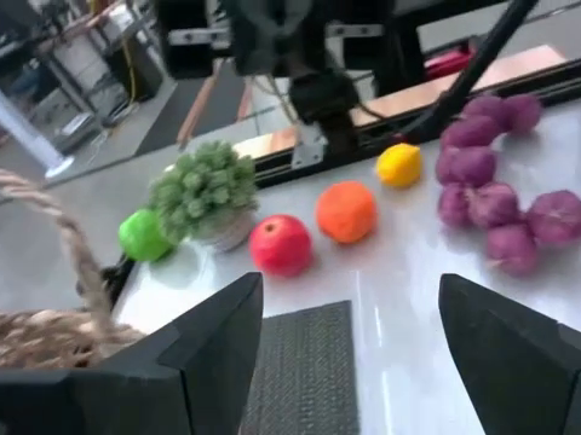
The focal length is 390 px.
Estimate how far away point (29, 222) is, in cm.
283.8
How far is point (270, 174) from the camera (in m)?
0.648
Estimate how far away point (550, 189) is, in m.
0.439
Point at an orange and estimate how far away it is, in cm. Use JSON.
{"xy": [346, 209], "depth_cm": 46.3}
